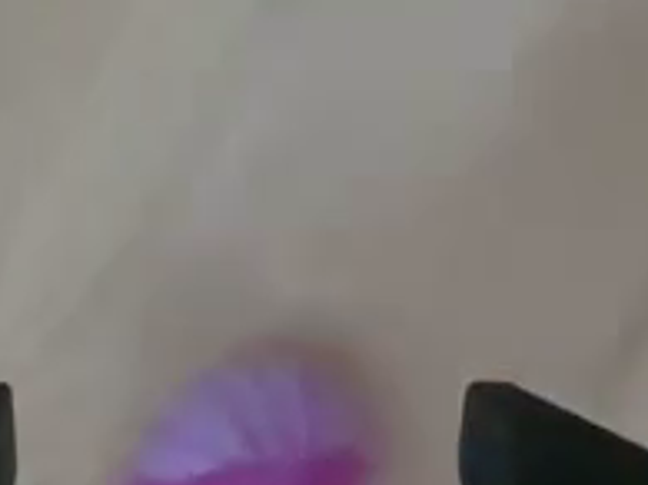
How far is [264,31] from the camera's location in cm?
25.8

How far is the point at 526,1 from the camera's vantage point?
24.4cm

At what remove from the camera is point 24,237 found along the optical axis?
0.912 feet

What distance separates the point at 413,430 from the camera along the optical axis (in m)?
0.263

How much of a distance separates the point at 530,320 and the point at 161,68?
106 mm

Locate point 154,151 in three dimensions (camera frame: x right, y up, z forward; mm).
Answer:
(-43, 23, 267)

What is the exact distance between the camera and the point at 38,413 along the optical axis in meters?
0.284

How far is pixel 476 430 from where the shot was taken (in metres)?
0.109

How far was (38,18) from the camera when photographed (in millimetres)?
269

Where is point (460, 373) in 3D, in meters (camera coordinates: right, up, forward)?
(0.030, -0.031, 0.259)

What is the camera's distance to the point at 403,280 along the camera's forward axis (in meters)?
0.258

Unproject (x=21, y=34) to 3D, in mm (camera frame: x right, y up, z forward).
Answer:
(-79, 54, 270)

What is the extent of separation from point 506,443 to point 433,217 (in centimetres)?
15.9

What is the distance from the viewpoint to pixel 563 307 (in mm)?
252

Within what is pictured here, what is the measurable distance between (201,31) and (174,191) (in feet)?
0.130
